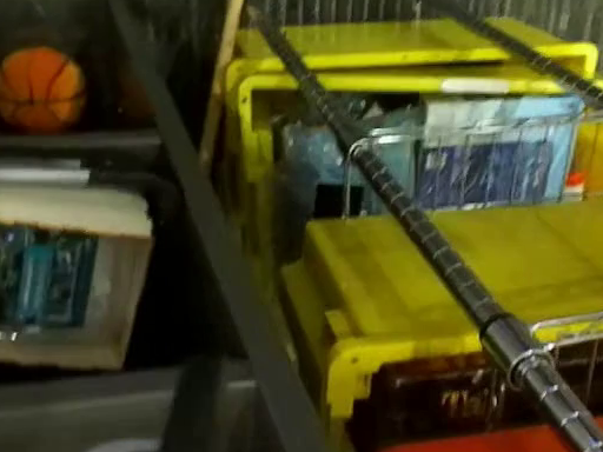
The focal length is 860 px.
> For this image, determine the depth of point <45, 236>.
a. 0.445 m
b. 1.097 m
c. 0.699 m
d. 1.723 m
c
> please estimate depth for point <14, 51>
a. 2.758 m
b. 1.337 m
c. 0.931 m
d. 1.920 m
b
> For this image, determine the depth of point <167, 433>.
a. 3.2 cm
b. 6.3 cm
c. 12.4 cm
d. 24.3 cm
c
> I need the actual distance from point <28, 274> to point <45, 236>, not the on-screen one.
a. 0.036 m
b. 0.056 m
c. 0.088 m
a
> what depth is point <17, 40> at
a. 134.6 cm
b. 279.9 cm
a
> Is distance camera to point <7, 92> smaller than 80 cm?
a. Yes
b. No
b
